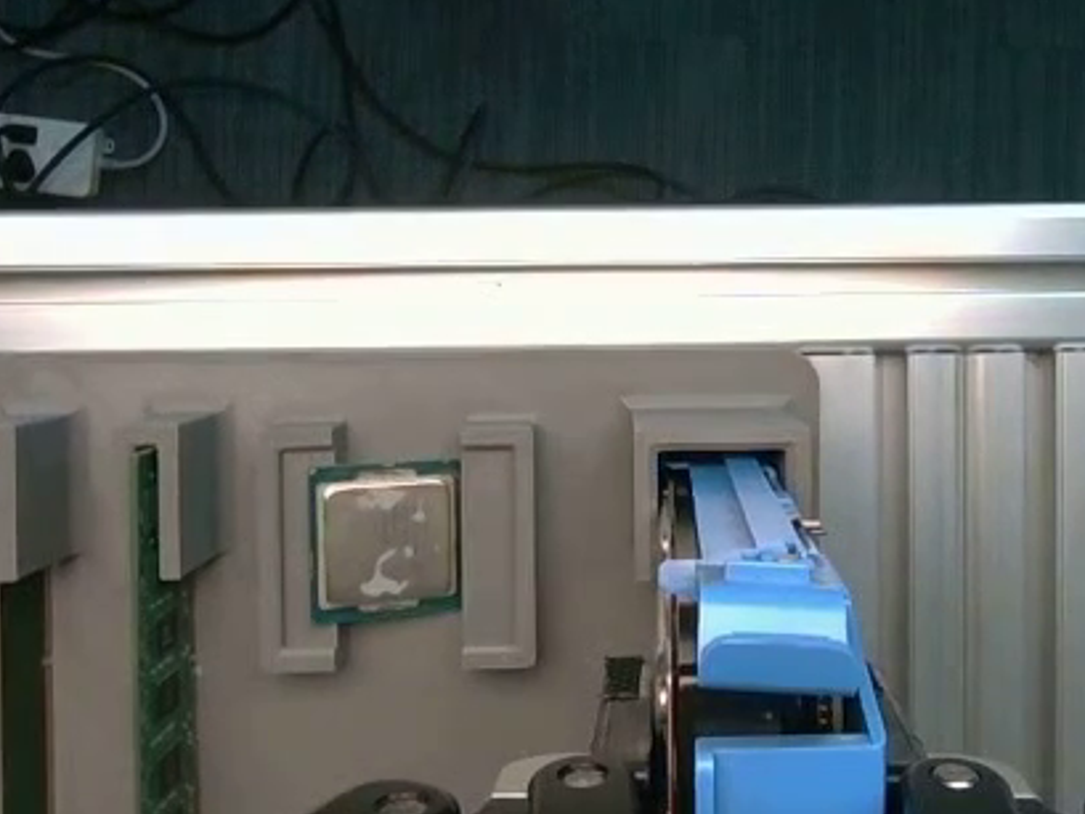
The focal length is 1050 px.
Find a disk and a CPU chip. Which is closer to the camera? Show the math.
Disk: pixel (752, 563), depth ≈ 13.8 cm
CPU chip: pixel (388, 536), depth ≈ 25.1 cm
Comparison: 13.8 < 25.1
Closer: disk
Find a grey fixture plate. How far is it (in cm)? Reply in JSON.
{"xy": [563, 417], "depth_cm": 26.0}
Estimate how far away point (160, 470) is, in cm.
23.5
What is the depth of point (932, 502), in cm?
27.6
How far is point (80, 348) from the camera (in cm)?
26.2
